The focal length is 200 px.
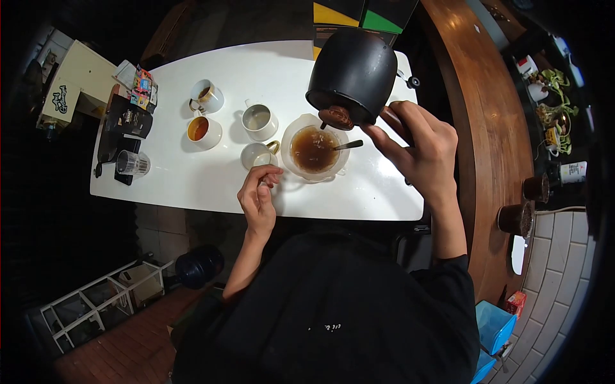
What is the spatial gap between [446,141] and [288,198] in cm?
42.0

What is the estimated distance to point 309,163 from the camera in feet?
1.187

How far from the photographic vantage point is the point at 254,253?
0.355 meters

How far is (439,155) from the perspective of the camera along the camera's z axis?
0.142m

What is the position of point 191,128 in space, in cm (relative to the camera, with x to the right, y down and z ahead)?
(-31.7, -18.3, 48.6)

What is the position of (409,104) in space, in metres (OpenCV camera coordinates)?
(0.100, -0.080, 0.148)

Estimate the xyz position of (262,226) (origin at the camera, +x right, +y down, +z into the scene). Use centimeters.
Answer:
(-6.6, 6.1, 33.0)

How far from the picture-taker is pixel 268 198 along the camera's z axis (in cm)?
29.2

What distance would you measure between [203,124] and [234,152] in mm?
135

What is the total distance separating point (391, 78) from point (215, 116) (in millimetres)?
549

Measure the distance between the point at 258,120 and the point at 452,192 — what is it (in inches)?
19.68

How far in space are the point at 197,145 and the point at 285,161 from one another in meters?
0.361

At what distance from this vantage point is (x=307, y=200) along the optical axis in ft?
1.668

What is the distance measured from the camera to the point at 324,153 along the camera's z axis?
36.0 centimetres

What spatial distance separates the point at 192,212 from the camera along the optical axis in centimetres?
151.1

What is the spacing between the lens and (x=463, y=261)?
23.3 cm

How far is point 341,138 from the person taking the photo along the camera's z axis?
34.7cm

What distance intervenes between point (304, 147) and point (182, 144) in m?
0.439
